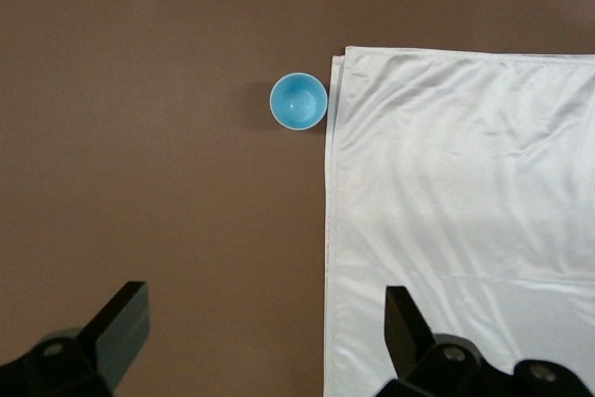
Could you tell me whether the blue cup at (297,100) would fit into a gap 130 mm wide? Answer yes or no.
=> Yes.
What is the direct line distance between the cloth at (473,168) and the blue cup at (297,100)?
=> Approx. 288 mm.
